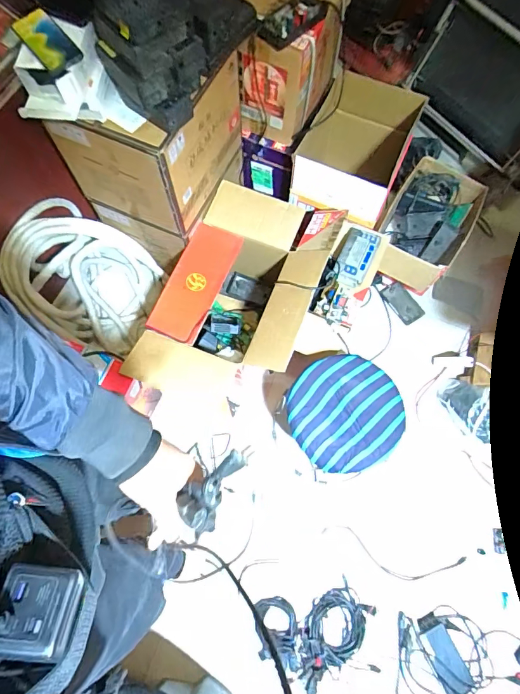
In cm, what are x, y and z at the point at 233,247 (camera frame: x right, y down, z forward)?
(-7.7, -29.1, 119.3)

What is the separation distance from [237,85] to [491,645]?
164.0cm

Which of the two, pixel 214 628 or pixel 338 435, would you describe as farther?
pixel 214 628

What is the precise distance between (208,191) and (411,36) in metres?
0.924

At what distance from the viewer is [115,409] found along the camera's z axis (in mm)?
386

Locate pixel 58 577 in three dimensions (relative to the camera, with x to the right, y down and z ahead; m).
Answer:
(-0.143, 0.163, 0.290)

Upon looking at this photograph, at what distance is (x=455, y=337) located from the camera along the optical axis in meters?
1.345

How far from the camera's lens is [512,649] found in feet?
3.522

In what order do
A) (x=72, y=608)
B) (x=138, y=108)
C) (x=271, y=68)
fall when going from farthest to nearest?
(x=271, y=68)
(x=138, y=108)
(x=72, y=608)

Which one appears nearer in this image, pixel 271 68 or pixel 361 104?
pixel 271 68

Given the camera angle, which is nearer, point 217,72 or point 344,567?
point 217,72

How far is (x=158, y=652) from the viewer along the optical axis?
107.5cm

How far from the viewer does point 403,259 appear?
4.144 feet

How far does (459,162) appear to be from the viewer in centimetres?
154.0

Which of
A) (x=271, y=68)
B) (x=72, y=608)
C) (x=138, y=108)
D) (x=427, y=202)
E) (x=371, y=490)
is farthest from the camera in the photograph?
(x=427, y=202)

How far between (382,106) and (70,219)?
39.93 inches

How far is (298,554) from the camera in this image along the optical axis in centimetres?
116.2

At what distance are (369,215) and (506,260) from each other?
491mm

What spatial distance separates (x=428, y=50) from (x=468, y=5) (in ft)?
0.630

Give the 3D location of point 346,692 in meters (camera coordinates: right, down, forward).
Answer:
(0.226, 0.900, 1.067)

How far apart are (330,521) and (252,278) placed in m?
0.799

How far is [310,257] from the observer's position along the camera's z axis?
1126 mm

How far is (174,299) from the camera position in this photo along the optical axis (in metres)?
1.154
